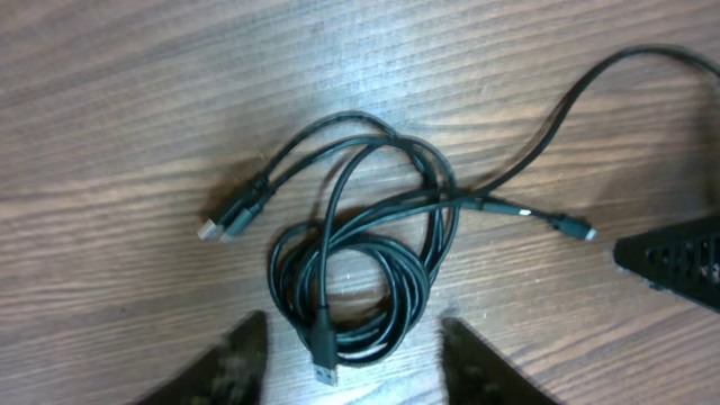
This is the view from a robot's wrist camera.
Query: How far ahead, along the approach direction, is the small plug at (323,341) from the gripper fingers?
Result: 7.7 centimetres
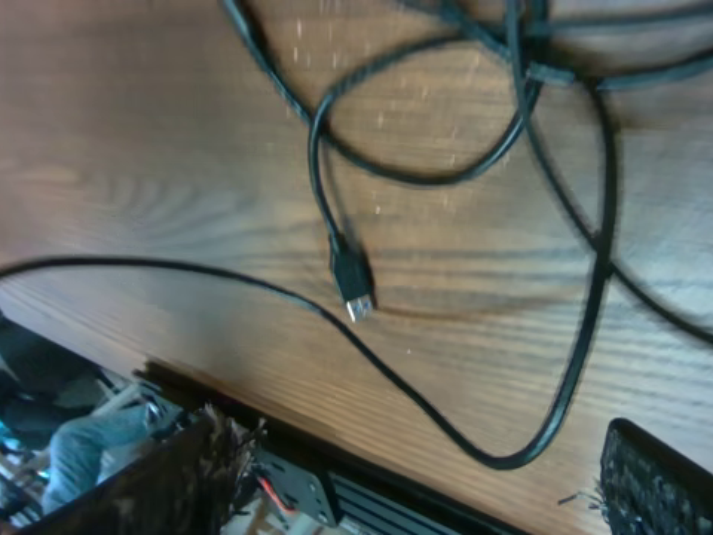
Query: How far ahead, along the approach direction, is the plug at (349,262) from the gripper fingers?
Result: 14.4 centimetres
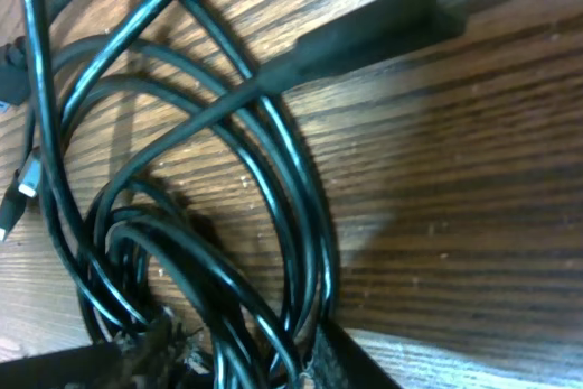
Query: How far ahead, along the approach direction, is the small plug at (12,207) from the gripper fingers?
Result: 8.0 centimetres
